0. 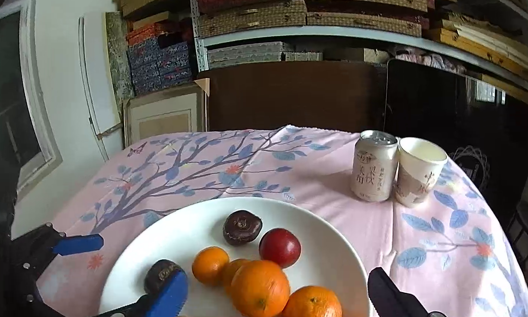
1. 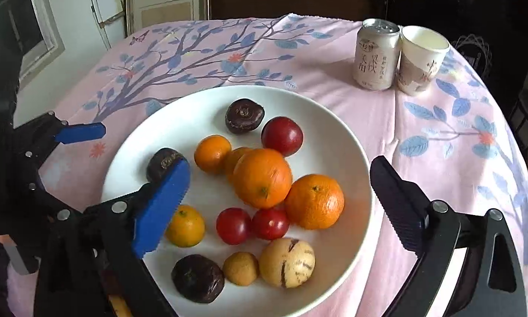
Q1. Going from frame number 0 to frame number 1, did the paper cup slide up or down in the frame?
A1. up

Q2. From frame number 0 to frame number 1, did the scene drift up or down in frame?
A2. up

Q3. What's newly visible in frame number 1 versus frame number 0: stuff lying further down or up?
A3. down

